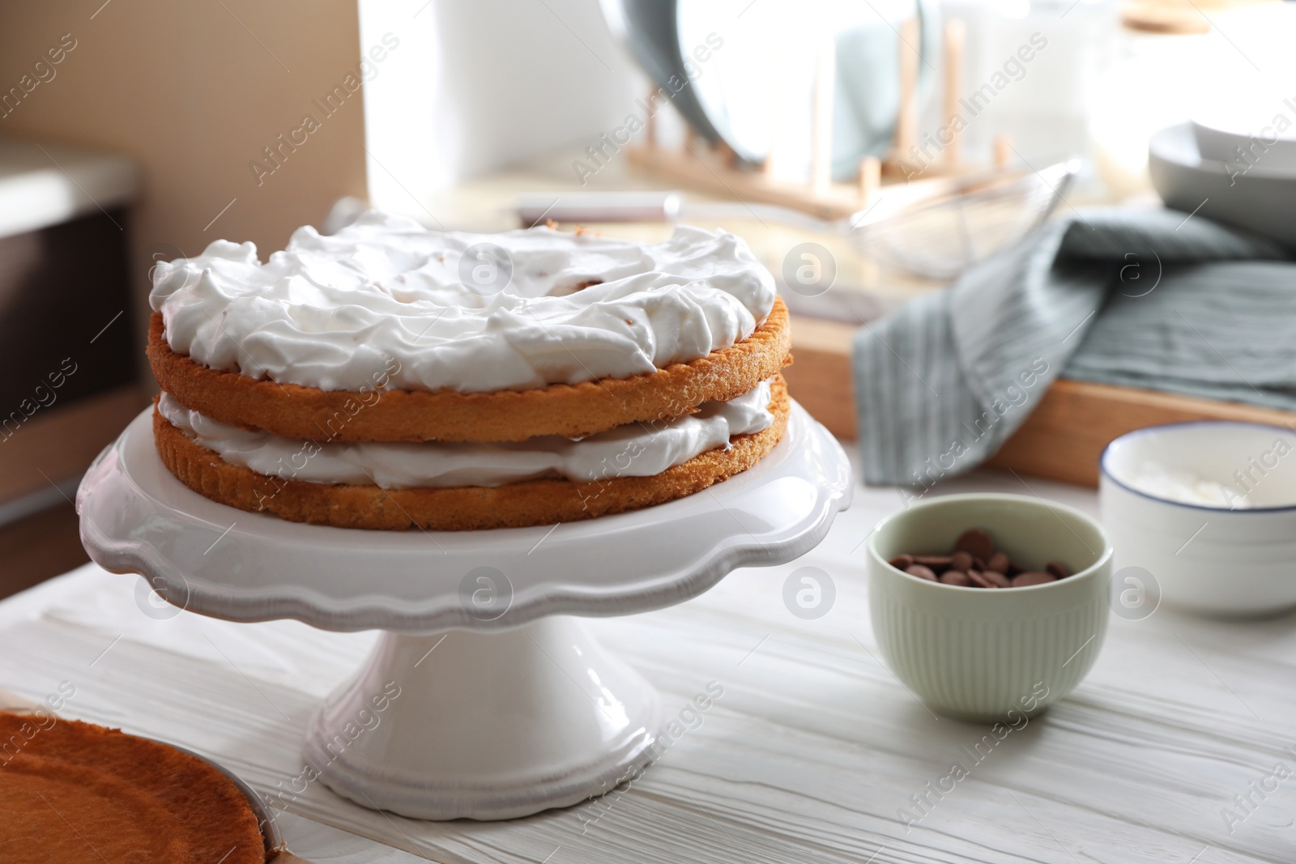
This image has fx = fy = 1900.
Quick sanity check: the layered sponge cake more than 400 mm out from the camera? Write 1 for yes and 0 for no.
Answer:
1
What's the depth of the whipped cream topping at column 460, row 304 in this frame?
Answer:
~746 mm
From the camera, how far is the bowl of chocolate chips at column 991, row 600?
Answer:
~776 mm
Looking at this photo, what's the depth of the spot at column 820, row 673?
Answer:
~876 mm
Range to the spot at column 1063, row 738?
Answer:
~813 mm
